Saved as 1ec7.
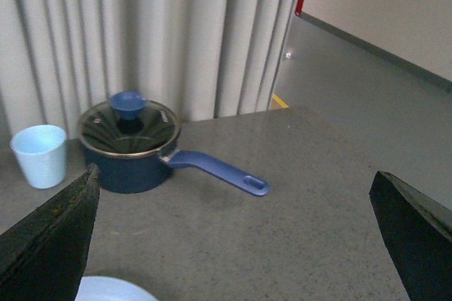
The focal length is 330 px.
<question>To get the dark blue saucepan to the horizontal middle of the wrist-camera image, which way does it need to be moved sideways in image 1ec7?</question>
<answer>Right.</answer>
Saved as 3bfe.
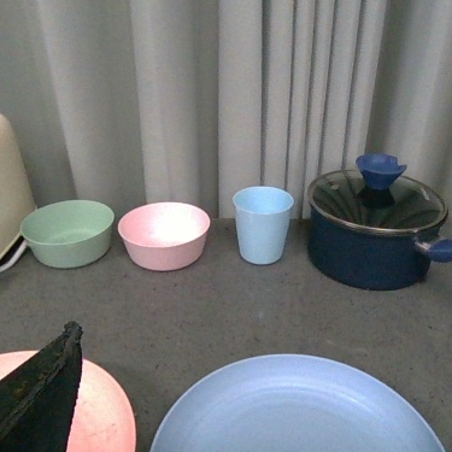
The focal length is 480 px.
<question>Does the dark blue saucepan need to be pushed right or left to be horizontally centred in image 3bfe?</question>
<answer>Left.</answer>
